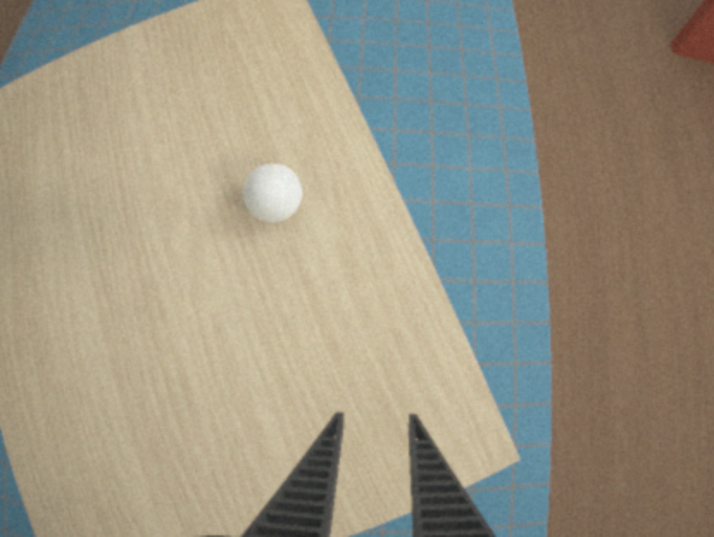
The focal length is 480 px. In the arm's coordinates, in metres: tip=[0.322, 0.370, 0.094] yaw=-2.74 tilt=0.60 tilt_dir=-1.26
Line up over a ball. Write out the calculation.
Ball: pixel (273, 192)
Where the gripper would land if it went straight down: (363, 402)
Gap right in the picture: about -0.063 m
Gap up in the picture: about 0.128 m
Picture right, in the arm's axes = (cos(yaw), sin(yaw)) = (cos(-2.74), sin(-2.74)) = (-0.920, -0.391)
Picture up, in the arm's axes = (-sin(yaw), cos(yaw)) = (0.391, -0.920)
Move = gap right * picture right + gap up * picture up = -0.063 * (-0.920, -0.391) + 0.128 * (0.391, -0.920) = (0.108, -0.093) m
New position = tip + move = (0.322, 0.370) + (0.108, -0.093) = (0.430, 0.277) m
Length of the move = sqrt(0.108^2 + (-0.093)^2) = 0.143 m
Lined up before the move (within 0.02 m)? 0.143 >= 0.02, so no
